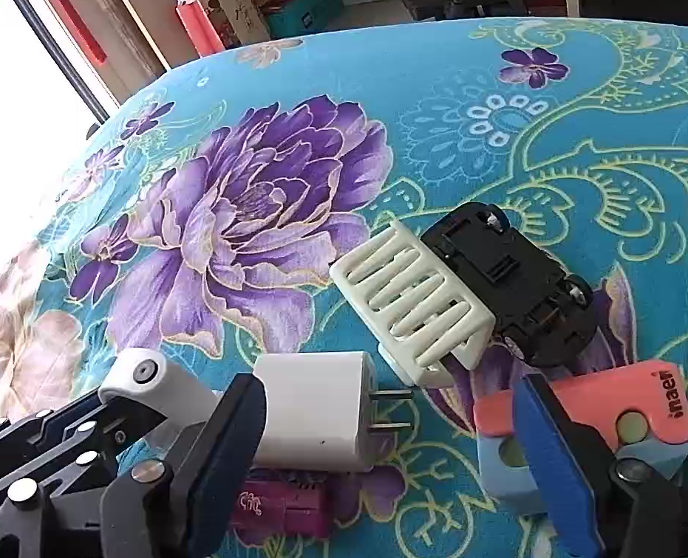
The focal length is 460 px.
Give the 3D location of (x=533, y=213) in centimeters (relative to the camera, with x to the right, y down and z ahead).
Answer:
(8.4, -2.9, 18.7)

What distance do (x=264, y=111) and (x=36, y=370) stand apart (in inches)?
9.96

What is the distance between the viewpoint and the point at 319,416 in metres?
0.15

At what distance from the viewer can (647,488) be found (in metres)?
0.06

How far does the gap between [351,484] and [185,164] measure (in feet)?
0.86

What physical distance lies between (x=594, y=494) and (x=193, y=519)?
0.237ft

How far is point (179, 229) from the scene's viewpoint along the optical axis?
0.28 meters

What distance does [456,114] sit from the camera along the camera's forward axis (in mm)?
239

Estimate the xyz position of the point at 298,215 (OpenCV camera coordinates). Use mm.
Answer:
(-25, -34, 243)

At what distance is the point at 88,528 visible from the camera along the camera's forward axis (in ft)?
0.22

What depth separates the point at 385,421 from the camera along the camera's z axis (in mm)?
162

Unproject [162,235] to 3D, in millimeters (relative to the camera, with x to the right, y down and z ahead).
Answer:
(-119, -27, 280)

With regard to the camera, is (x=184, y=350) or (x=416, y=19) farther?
(x=416, y=19)

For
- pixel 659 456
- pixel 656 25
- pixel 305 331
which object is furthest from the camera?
pixel 656 25

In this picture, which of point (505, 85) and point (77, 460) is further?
point (505, 85)

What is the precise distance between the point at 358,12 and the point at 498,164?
155.5 centimetres

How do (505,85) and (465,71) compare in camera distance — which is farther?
(465,71)

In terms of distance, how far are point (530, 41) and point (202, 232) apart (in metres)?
0.24

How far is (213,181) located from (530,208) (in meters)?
0.20

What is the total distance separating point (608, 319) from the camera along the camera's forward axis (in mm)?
150

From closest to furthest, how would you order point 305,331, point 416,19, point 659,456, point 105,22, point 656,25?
point 659,456 → point 305,331 → point 656,25 → point 416,19 → point 105,22

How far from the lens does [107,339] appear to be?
0.24m

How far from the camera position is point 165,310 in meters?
0.24
